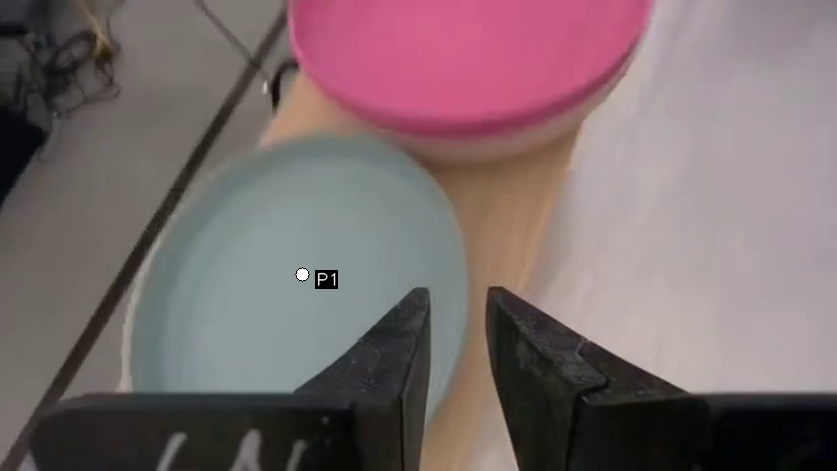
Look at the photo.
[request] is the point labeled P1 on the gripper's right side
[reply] no
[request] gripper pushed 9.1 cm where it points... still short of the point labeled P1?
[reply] yes
